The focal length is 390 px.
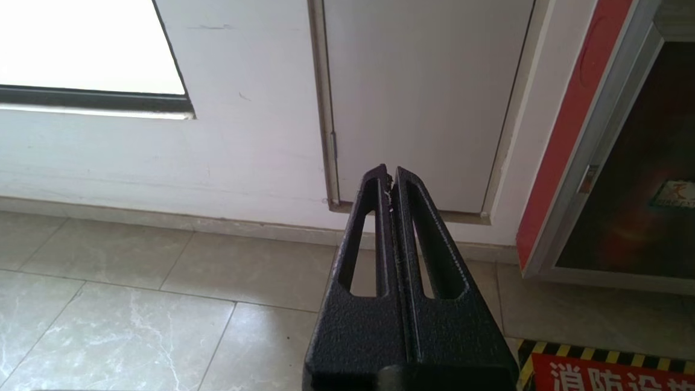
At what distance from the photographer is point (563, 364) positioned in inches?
45.15

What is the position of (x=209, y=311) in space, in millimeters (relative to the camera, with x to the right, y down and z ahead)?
(-472, 400, 1371)

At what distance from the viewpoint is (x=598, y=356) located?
1.156m

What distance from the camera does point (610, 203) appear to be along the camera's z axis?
0.968m

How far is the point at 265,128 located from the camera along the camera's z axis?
1.235 m

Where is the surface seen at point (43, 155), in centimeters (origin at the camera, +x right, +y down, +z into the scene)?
(-115.3, -15.3, 152.4)

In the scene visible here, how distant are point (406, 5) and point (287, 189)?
72.0 cm

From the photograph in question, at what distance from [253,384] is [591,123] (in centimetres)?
113.7

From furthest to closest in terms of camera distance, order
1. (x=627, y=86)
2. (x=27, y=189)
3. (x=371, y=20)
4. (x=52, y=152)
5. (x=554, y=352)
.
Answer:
(x=27, y=189) > (x=52, y=152) > (x=554, y=352) > (x=371, y=20) > (x=627, y=86)

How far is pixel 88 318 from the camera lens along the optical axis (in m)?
1.389

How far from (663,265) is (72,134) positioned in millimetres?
1938

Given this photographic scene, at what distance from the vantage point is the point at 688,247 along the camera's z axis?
1.022m

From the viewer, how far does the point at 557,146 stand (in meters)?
1.002

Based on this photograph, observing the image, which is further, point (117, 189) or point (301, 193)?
point (117, 189)

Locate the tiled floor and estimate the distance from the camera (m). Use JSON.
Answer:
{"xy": [120, 300], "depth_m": 1.431}

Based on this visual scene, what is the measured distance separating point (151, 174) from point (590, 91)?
1413 mm

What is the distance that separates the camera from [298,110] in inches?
45.85

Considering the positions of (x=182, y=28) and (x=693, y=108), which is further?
(x=182, y=28)
